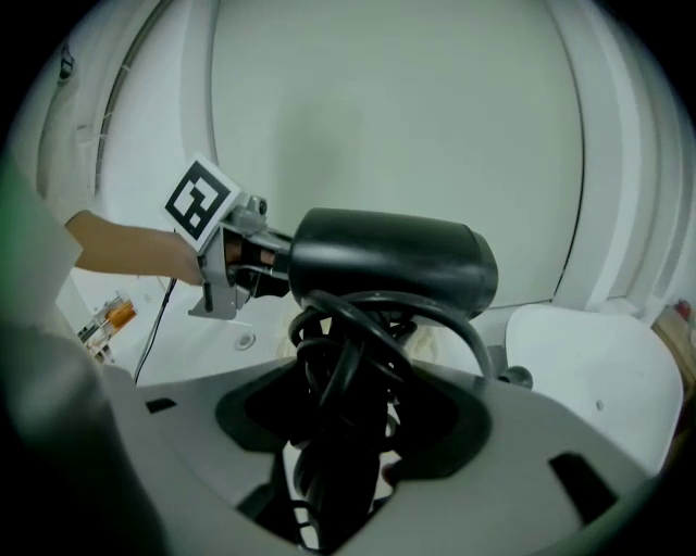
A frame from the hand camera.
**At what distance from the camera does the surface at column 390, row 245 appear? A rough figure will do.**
0.08 m

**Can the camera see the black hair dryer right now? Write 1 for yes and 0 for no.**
1

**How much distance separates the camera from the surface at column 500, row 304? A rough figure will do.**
0.58 m

